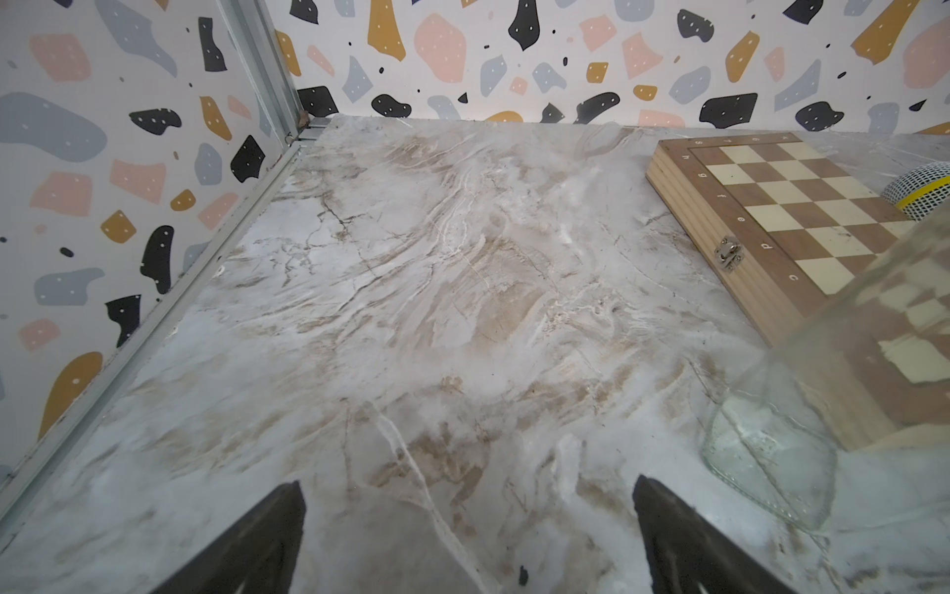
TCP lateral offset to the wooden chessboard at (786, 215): 21.5 centimetres to the right
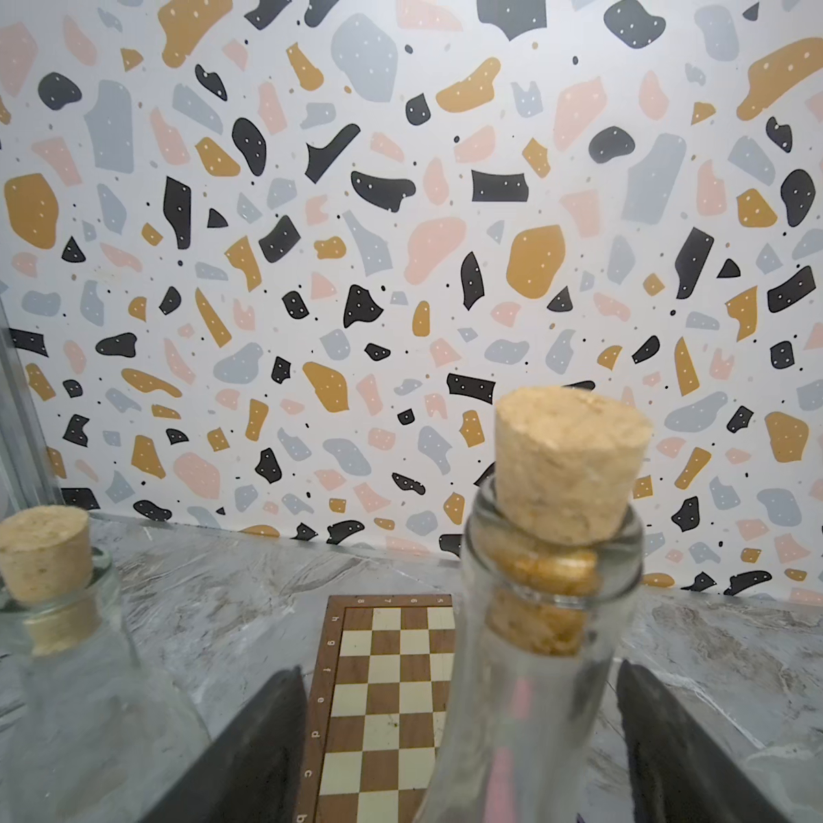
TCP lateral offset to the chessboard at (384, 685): 6.4 centimetres to the left
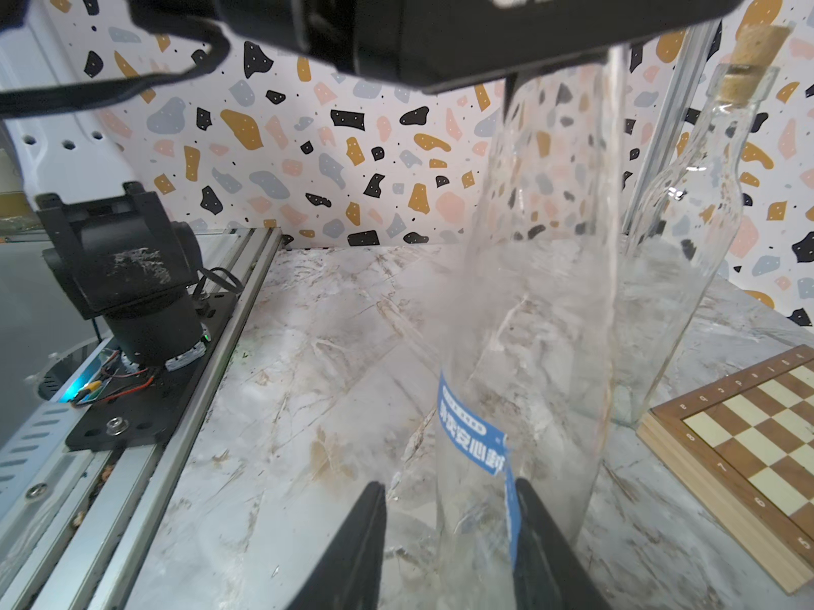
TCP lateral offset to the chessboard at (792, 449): 26.5 centimetres to the right
